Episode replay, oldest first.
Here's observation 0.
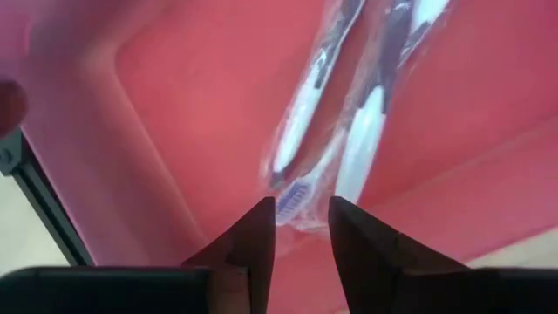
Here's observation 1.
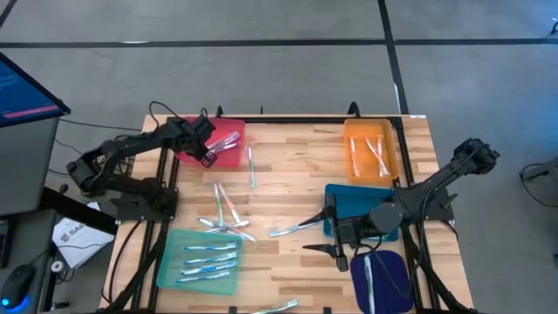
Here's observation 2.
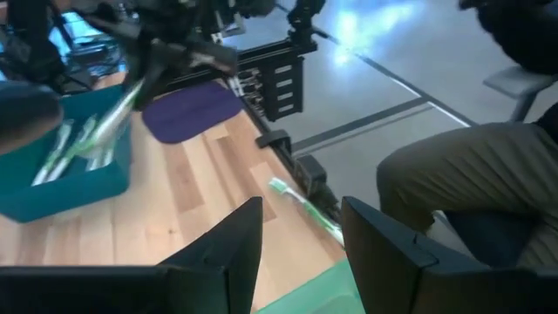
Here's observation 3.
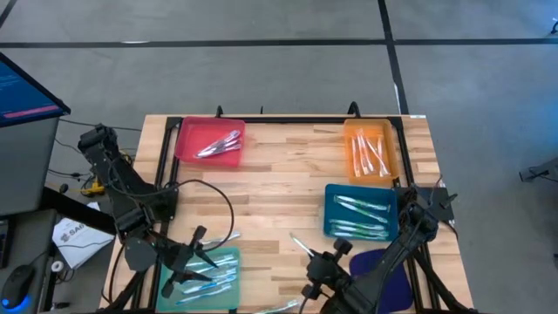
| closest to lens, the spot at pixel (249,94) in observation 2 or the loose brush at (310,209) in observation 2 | the loose brush at (310,209) in observation 2 |
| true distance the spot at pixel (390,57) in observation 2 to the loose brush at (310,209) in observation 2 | 263.9 centimetres |
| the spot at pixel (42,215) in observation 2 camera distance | 42.9 centimetres |
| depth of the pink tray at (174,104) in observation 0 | 17.7 centimetres |
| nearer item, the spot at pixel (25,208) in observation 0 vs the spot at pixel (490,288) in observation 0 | the spot at pixel (490,288) in observation 0 |
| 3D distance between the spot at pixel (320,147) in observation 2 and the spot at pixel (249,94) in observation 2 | 104.4 centimetres |
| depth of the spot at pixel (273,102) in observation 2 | 82.6 centimetres |
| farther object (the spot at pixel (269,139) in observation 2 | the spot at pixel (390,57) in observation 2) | the spot at pixel (390,57) in observation 2 |
